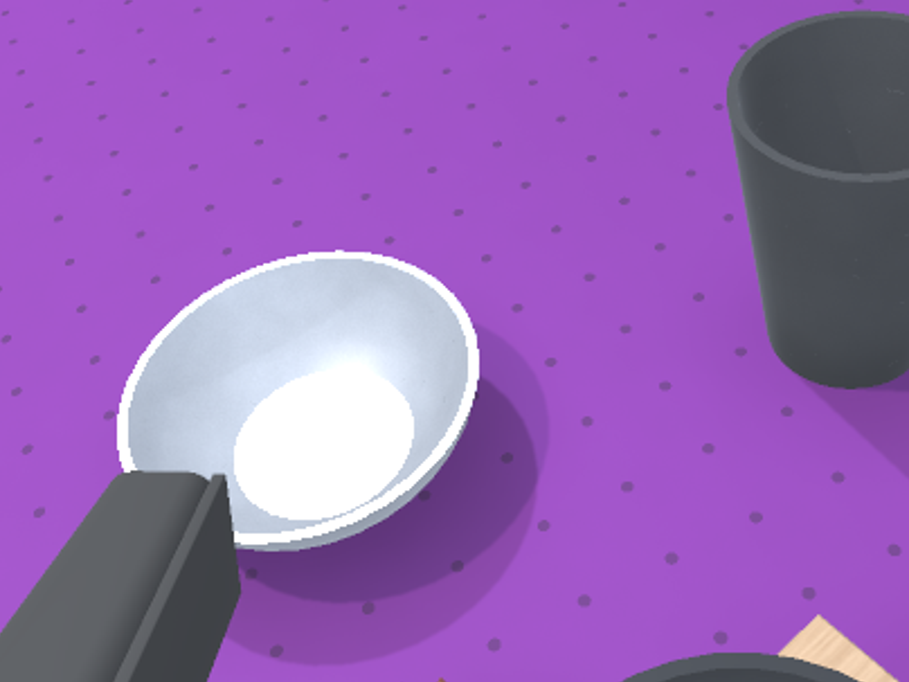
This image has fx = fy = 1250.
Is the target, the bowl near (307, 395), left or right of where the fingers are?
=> left
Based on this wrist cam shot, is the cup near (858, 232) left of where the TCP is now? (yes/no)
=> no
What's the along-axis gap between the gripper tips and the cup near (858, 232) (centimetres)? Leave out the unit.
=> 22.5
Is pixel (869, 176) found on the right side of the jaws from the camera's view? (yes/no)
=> yes
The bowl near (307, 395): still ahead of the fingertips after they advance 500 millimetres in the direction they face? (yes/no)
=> no
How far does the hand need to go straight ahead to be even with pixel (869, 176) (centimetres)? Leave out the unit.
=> 21.7
